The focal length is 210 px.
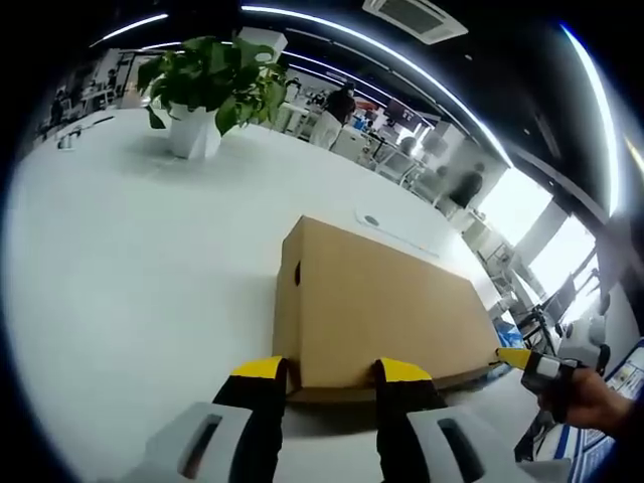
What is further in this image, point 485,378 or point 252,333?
point 485,378

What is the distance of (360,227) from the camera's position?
1.466 feet

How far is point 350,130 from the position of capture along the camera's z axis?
2.552m

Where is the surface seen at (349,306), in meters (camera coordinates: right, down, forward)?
(0.012, 0.031, 0.142)

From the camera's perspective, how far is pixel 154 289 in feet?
0.532

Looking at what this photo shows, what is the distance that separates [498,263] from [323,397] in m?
4.350

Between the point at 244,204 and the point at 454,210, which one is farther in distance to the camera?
the point at 454,210

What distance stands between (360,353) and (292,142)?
31.97 inches

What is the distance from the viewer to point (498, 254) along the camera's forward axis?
3.155 metres

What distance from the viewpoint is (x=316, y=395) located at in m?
0.108

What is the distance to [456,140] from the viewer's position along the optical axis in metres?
4.064

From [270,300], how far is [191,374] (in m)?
0.120

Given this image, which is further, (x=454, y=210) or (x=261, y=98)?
(x=454, y=210)

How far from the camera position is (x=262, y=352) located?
182mm

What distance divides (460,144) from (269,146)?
18.400 feet

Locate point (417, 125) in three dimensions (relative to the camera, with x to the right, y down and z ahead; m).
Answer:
(1.320, -2.088, 2.595)

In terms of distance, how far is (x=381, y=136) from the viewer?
9.177 feet
